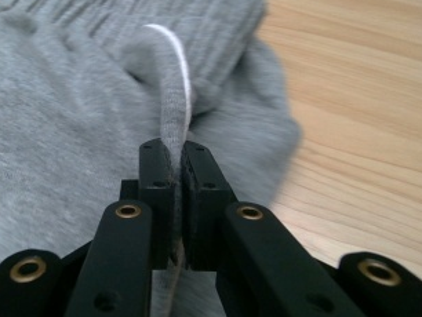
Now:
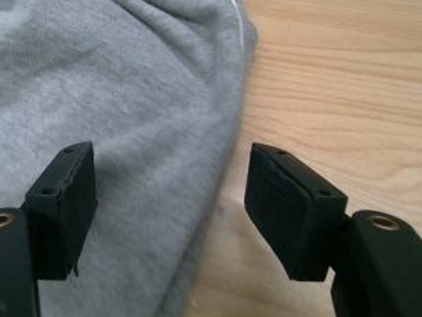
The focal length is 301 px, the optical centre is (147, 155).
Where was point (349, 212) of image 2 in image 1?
on the gripper
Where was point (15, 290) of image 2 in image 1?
on the gripper
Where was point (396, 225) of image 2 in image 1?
on the gripper
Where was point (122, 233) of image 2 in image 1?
out of view
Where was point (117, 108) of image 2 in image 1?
hidden
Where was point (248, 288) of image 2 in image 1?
out of view
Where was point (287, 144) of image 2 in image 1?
hidden
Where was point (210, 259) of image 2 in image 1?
out of view
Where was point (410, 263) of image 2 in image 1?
on the gripper
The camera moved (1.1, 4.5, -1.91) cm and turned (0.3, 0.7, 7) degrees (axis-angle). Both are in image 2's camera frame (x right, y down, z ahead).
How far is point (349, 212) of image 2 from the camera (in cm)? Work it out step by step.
Same point in image 1: it moves with the camera, so can't triangulate
Depth by eye: about 11.1 cm
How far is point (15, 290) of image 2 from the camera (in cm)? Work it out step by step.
Same point in image 1: it moves with the camera, so can't triangulate
Depth by eye: about 4.8 cm
